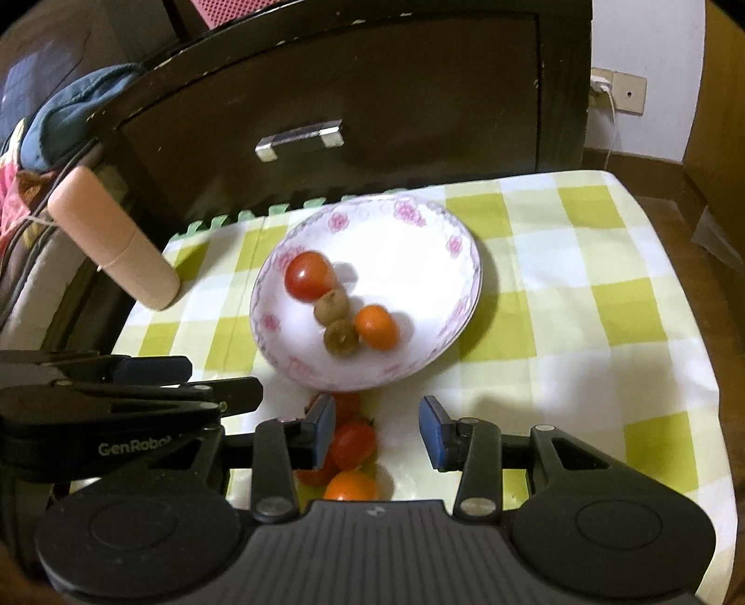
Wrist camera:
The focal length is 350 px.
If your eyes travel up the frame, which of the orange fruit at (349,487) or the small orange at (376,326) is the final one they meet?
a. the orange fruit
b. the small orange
b. the small orange
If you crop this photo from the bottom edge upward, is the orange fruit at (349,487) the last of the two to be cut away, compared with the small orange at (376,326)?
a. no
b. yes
a. no
